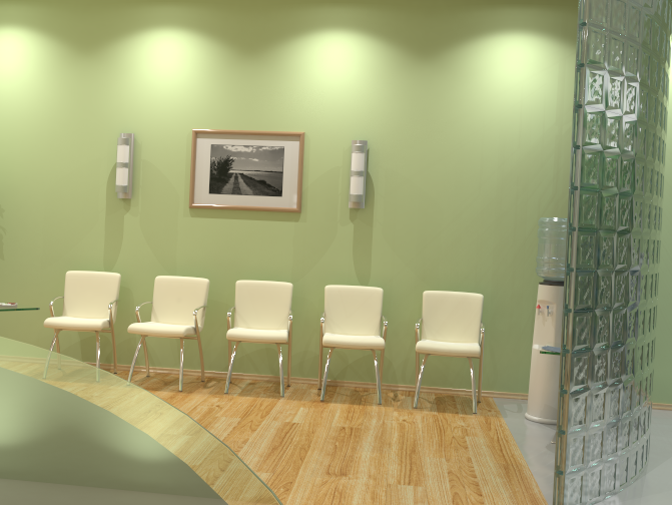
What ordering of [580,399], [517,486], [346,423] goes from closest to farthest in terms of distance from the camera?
[580,399] → [517,486] → [346,423]

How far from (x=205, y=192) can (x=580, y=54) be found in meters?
4.10

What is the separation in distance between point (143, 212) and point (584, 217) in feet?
14.6

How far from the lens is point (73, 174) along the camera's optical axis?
786 cm

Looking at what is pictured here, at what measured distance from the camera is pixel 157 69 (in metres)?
7.78

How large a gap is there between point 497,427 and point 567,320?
2.15 m

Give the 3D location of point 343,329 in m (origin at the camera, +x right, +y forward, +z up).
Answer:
(0.05, 7.45, -0.64)

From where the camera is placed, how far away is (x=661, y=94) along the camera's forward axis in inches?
208

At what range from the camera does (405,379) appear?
302 inches

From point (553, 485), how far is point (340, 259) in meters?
3.18

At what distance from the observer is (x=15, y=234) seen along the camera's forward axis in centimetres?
792

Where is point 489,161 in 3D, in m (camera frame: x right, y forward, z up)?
(1.28, 7.57, 0.76)

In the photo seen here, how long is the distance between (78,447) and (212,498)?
18 centimetres

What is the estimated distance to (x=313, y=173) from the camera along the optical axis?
7.69 m

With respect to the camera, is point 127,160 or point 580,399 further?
point 127,160

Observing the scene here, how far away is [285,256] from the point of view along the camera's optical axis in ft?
25.3

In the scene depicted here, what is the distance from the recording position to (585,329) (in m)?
4.53

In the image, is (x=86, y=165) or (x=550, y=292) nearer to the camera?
(x=550, y=292)

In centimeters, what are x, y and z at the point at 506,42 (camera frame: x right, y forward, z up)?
(142, 754, 176)

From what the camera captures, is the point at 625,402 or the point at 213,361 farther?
the point at 213,361

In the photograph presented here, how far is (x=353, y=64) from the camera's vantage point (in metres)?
7.65

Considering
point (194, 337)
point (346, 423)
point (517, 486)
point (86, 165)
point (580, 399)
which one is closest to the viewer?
point (580, 399)

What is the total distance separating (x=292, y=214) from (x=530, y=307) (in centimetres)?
214
